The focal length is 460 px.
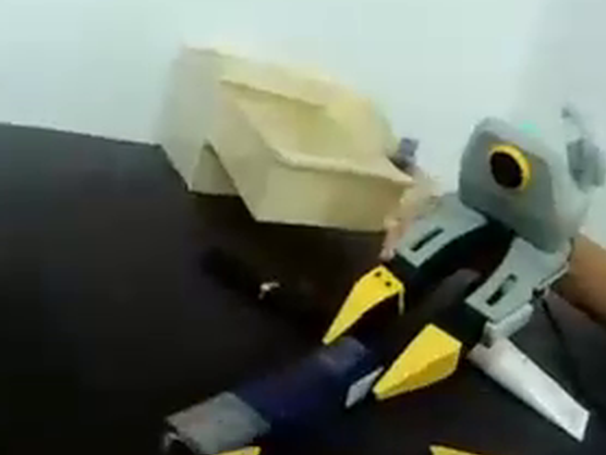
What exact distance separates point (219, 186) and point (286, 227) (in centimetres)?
9.5

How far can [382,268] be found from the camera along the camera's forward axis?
261 mm

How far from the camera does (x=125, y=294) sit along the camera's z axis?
256mm

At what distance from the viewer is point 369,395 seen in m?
0.23

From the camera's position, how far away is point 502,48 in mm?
881

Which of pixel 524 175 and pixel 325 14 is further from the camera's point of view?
pixel 325 14

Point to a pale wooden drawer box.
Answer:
(282,138)

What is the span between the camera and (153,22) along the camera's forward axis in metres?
0.58

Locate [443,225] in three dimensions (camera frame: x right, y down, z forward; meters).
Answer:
(0.086, -0.002, 0.273)

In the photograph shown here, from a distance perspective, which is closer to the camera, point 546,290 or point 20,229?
point 546,290

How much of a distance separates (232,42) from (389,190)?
0.40 meters

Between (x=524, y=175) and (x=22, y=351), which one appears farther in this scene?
(x=524, y=175)

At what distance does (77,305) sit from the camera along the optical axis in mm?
228

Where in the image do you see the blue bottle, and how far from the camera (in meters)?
[282, 395], 0.173 meters

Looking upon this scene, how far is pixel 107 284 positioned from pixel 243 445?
0.15 m

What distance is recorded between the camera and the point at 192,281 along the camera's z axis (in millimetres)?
297

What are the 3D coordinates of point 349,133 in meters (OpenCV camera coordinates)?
(0.048, -0.098, 0.472)

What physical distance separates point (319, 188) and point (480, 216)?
0.420 feet

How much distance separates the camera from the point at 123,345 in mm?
211
